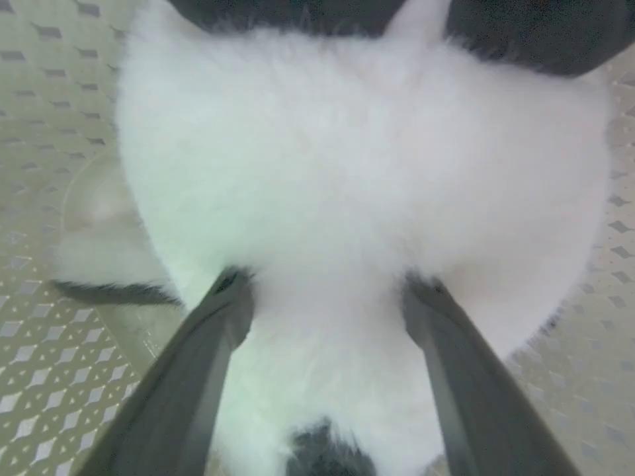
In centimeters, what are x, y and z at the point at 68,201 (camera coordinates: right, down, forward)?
(-13.0, -1.9, 17.0)

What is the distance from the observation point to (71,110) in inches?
5.31

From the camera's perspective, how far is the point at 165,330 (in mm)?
214

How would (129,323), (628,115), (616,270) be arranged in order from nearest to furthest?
(628,115), (616,270), (129,323)

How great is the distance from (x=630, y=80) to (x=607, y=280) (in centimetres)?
8.9

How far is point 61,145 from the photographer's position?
0.496 ft

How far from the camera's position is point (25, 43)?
99 millimetres

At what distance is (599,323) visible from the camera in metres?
0.146

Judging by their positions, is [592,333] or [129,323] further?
[129,323]

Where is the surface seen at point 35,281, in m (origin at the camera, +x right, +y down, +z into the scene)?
(-0.134, 0.021, 0.156)

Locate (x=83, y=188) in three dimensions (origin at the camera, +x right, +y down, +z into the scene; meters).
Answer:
(-0.125, -0.026, 0.174)

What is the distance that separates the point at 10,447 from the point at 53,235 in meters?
0.093

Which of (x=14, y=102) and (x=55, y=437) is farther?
(x=55, y=437)

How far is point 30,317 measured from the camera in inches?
5.94

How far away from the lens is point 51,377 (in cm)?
15.3

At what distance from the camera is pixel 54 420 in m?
0.148

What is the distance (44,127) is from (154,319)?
12.4 centimetres

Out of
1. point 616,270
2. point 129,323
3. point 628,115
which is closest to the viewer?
point 628,115

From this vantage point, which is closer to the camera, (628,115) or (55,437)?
(628,115)

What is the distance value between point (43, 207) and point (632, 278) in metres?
0.274

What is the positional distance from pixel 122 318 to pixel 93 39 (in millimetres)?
153

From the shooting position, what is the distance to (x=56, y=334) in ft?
0.526
